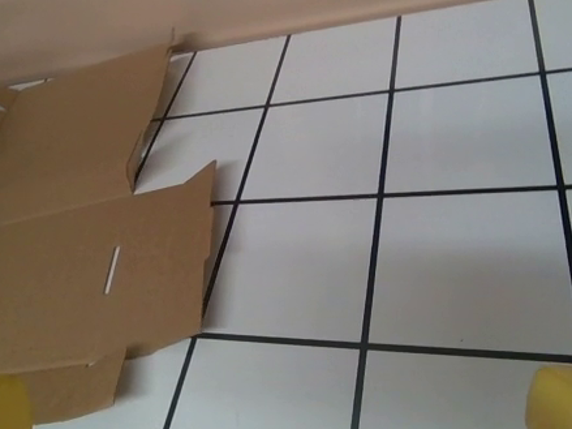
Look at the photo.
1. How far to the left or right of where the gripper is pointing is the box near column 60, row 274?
Best guess: 15.2 cm to the left.
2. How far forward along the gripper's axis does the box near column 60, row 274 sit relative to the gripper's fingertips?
24.6 cm or so.
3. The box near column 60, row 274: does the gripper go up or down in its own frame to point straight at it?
You'd move down.
